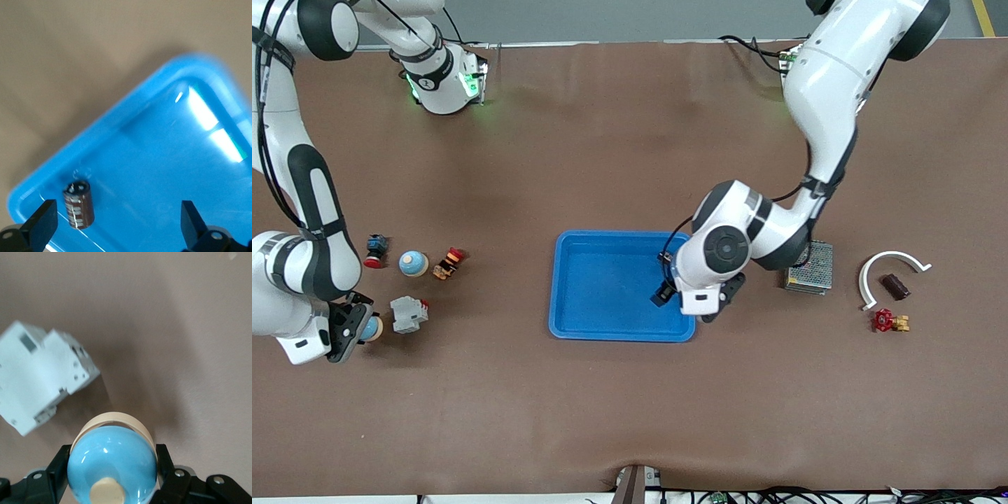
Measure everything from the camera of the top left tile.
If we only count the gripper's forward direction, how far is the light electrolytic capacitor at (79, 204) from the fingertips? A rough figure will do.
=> Roughly 0.04 metres.
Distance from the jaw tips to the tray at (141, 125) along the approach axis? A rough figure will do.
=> Roughly 0.06 metres.
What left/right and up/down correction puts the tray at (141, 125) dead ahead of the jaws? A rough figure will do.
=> Right 0.02 metres; up 0.07 metres.
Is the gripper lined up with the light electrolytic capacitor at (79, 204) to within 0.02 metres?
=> No.
